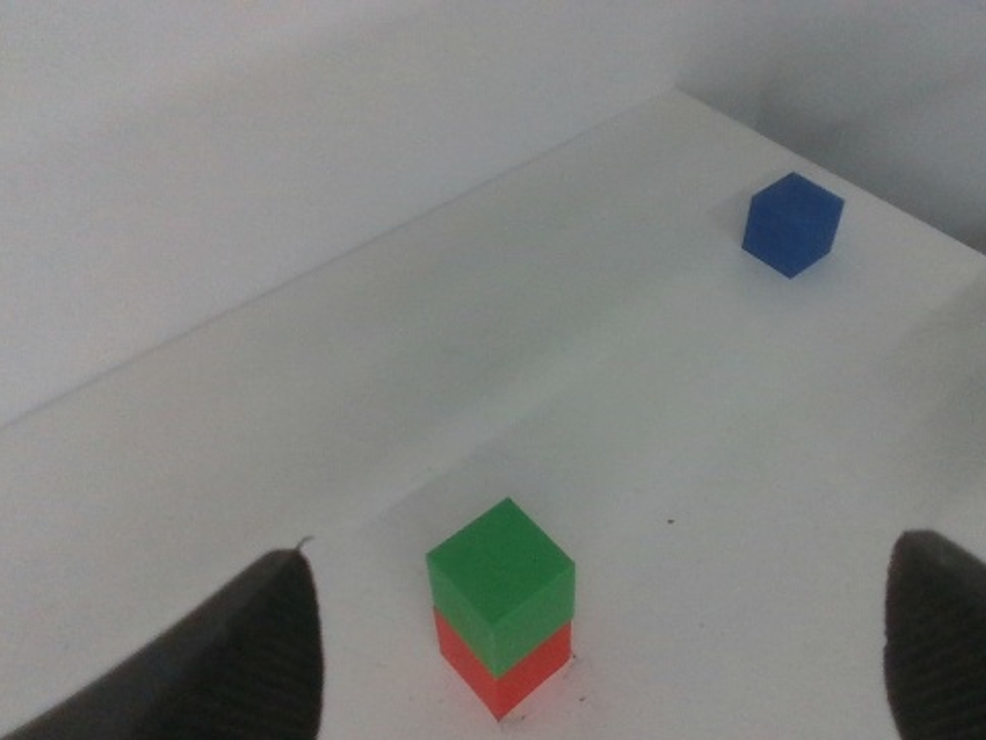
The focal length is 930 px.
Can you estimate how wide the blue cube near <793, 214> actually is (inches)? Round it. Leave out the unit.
3

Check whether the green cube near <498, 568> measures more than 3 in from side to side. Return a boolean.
false

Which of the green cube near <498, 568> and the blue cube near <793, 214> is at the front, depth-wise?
green cube

